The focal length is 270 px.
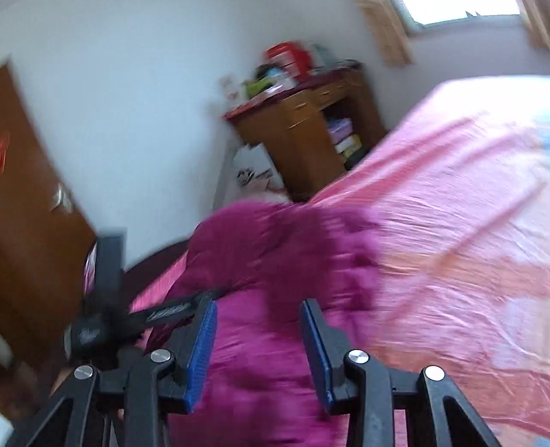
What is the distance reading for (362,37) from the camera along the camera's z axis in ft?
5.563

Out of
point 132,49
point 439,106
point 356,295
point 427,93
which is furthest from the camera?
point 427,93

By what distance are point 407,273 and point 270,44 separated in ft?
7.813

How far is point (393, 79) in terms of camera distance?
1.760 metres

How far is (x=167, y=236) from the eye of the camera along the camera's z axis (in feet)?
5.385

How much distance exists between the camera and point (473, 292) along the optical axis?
177 millimetres

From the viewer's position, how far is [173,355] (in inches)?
2.82

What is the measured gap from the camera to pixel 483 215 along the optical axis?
0.774ft

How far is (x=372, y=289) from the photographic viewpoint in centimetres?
21.2

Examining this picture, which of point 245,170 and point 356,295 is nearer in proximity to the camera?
point 356,295

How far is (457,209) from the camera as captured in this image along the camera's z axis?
0.870ft

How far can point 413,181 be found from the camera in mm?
351

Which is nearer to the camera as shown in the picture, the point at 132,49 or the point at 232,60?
the point at 132,49

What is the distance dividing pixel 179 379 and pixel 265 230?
0.698 ft

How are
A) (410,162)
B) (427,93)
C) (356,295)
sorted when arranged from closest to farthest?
(356,295) → (410,162) → (427,93)

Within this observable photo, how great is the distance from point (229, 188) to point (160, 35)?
128.8 centimetres

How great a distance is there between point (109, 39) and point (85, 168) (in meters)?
0.926

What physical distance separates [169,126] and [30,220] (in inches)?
41.36

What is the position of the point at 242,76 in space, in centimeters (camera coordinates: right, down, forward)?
(-23.3, -116.0, 184.7)

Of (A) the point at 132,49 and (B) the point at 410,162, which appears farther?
(A) the point at 132,49

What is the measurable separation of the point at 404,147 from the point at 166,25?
1.925m

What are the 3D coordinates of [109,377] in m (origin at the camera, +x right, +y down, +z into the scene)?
(-0.052, 0.048, 0.061)

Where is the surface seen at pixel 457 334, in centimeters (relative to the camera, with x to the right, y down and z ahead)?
(14.3, 8.2, 15.7)
